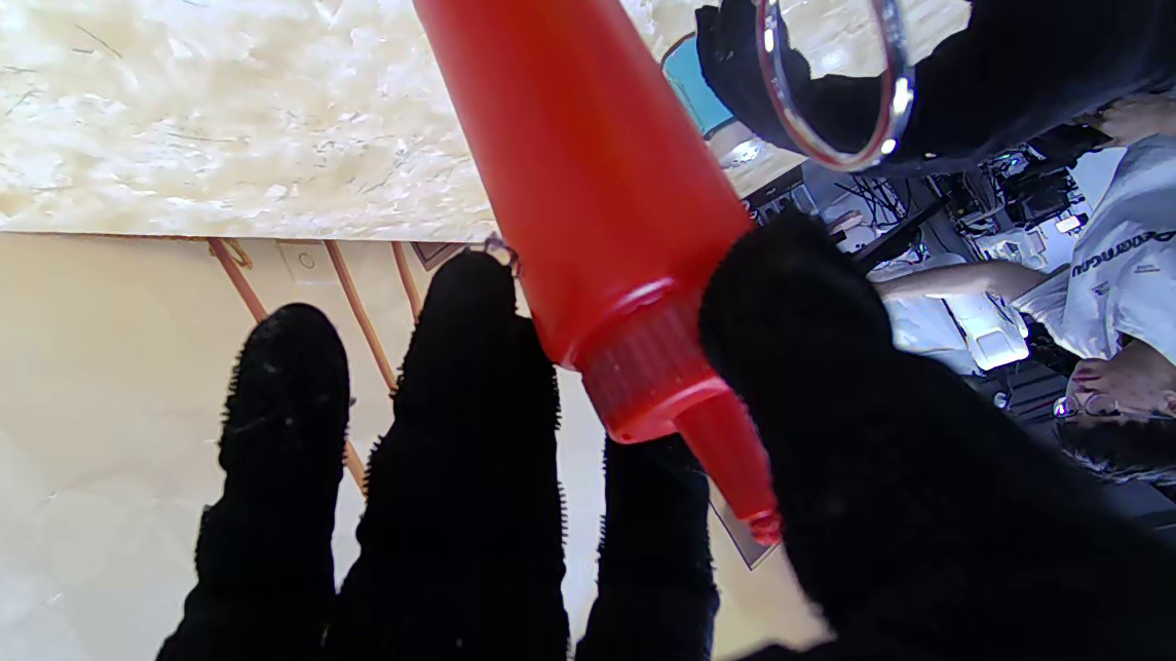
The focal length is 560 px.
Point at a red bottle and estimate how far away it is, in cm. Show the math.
Pixel: (620, 215)
Opposite edges: (525, 295), (746, 212)
Size in the image = sqrt((746 - 525)^2 + (295 - 212)^2) = 236 px
Physical size ≈ 4.4 cm
Depth = focal length * physical size / size in the image = 560 * 4.4 / 236 = 10.4 cm
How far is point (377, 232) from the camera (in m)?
0.483
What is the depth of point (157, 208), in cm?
33.9
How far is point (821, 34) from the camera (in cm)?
43.6
